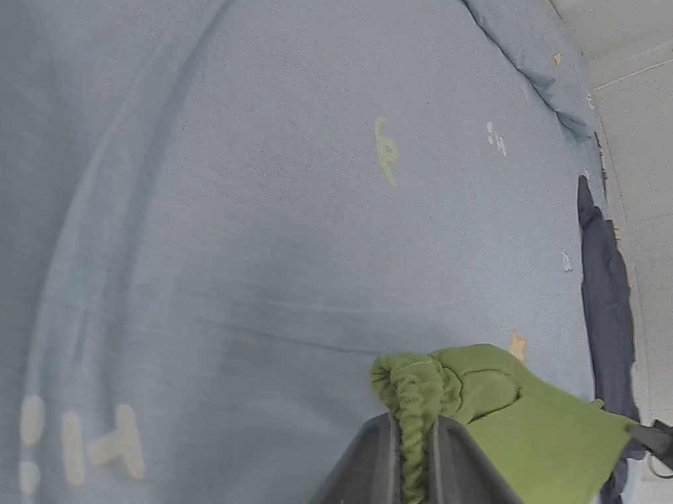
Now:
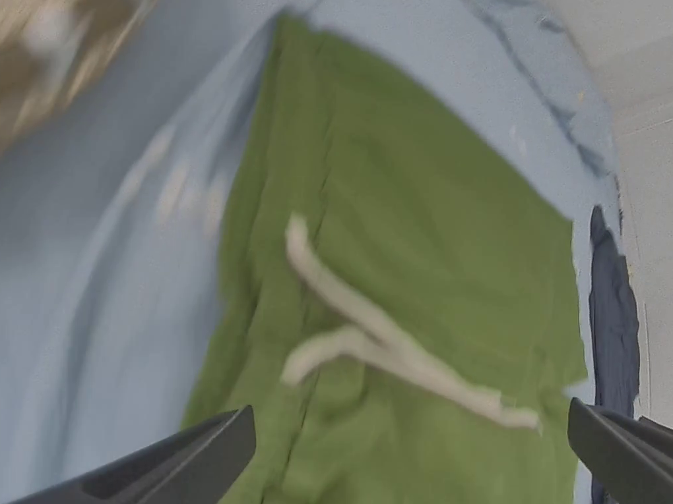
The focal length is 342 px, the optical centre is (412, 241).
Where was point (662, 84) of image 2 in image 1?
[638, 28]
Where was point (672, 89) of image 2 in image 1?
[649, 34]
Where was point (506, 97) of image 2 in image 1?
[479, 82]
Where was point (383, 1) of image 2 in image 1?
out of view
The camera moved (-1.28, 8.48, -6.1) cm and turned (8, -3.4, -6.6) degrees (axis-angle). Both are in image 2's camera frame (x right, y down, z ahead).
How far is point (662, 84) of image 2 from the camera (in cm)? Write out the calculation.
Match in image 1: (638, 28)
Lens distortion: too large to triangulate
Depth ≈ 118.9 cm
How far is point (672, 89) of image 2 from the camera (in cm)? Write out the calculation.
Match in image 1: (649, 34)
Lens distortion: too large to triangulate
Depth ≈ 112.4 cm
